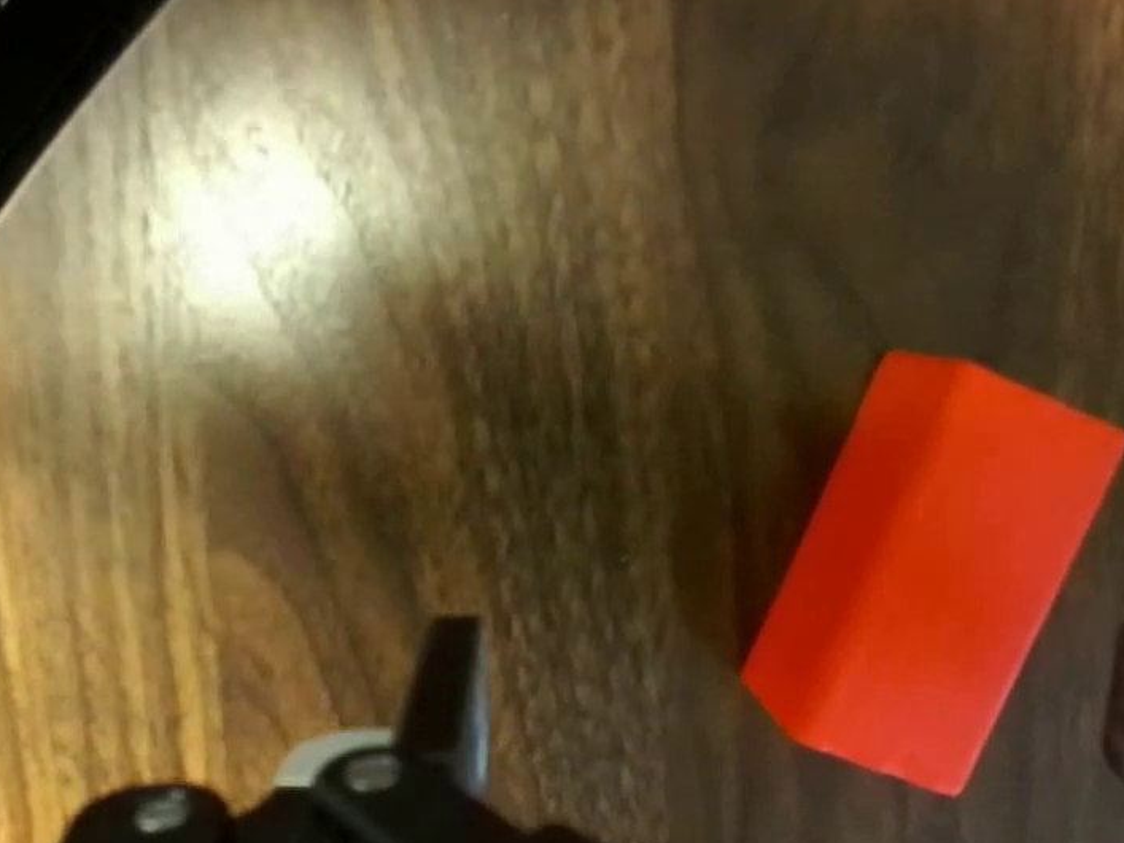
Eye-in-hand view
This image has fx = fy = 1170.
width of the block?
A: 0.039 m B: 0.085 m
A
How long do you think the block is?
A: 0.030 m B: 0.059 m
B
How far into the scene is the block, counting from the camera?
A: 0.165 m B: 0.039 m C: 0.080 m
A
